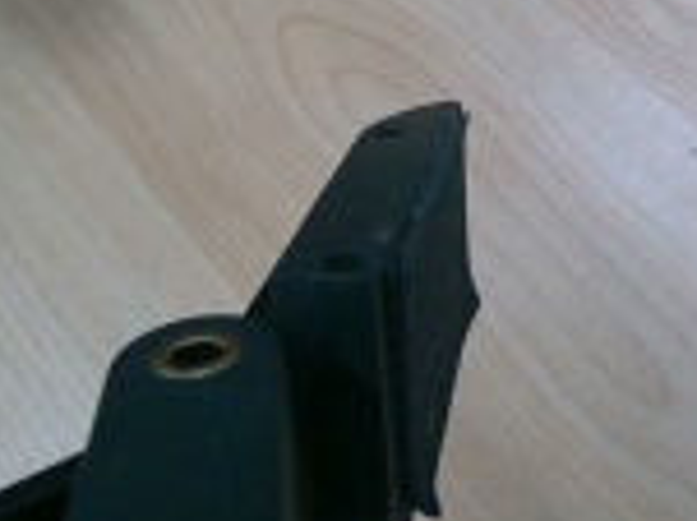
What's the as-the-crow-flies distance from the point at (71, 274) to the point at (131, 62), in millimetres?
54 millimetres
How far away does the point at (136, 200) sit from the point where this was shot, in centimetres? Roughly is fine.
22 centimetres
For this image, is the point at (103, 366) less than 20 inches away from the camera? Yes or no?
yes
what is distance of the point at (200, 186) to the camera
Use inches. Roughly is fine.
9 inches
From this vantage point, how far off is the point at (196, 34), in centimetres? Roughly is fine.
24 centimetres
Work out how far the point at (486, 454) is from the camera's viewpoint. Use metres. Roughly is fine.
0.18 metres
